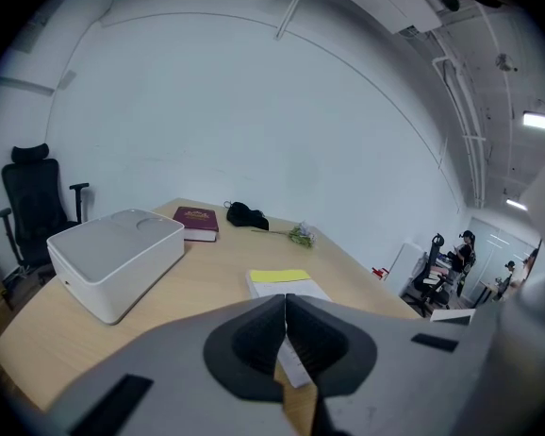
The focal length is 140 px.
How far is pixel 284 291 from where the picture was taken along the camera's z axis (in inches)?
11.88

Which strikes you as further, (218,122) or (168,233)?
(218,122)

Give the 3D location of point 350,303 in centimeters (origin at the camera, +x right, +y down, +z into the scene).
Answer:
(21.2, 23.5, 32.0)

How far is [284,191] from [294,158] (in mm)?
231

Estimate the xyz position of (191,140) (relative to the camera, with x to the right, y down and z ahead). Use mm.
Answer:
(-478, -462, 735)

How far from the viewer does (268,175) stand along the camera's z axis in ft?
2.962

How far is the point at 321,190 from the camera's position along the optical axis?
1010mm

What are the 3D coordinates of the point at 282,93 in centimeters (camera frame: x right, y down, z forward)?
(5.1, -79.1, 74.9)

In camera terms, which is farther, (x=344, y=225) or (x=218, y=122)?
(x=344, y=225)

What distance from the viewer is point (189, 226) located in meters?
0.414

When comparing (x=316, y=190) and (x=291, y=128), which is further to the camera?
(x=316, y=190)

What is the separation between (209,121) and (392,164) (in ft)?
5.132

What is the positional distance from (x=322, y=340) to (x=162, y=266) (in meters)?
0.319

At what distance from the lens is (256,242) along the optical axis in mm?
556

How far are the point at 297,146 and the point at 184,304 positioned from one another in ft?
3.178

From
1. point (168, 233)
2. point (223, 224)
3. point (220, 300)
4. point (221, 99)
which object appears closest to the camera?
point (220, 300)

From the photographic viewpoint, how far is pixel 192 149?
0.755 meters

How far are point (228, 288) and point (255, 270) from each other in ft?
0.349

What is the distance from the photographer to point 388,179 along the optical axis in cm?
111.4

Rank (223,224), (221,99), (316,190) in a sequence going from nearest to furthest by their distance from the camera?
(223,224) → (221,99) → (316,190)

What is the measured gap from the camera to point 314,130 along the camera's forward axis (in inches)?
33.96

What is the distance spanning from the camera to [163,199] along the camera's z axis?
801mm

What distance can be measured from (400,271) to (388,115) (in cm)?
195.7
